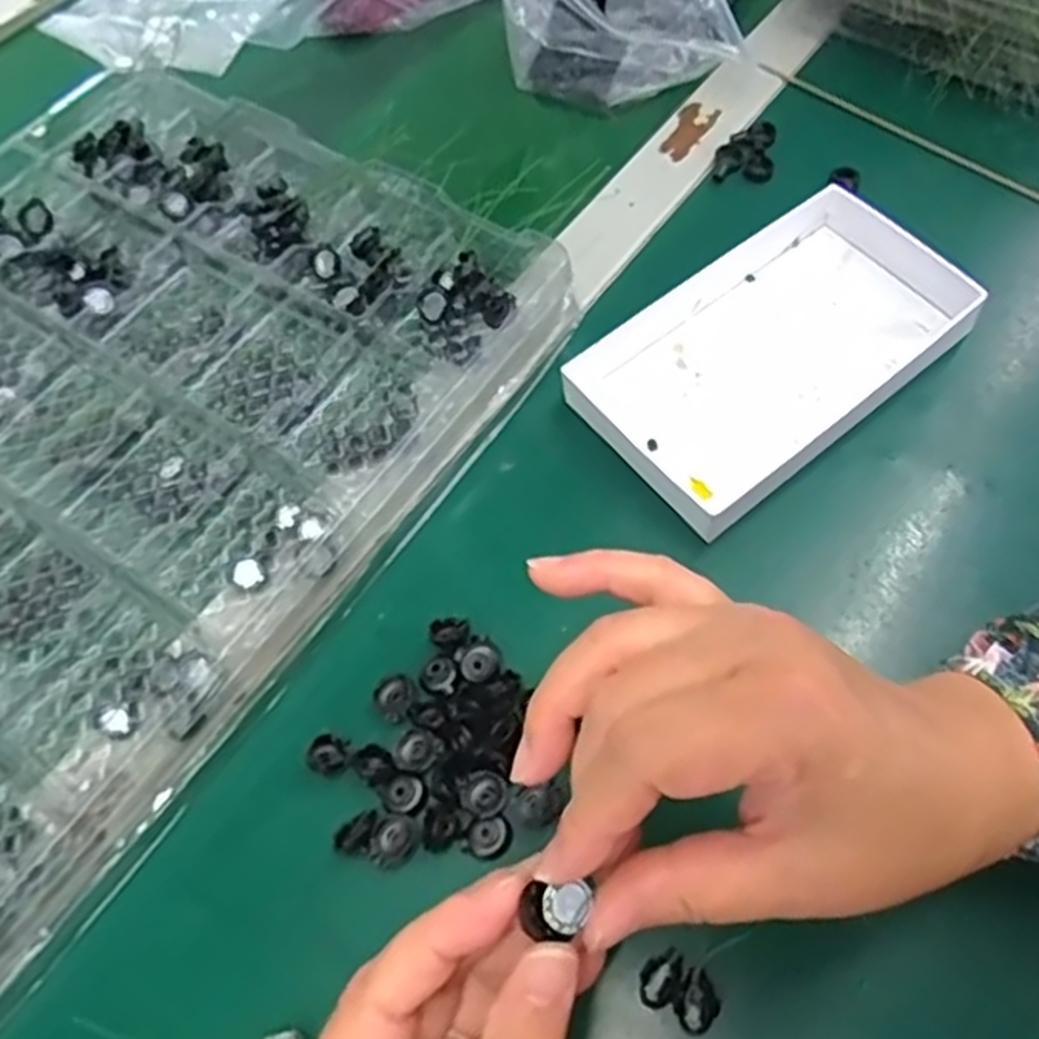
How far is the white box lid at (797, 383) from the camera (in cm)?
40.2
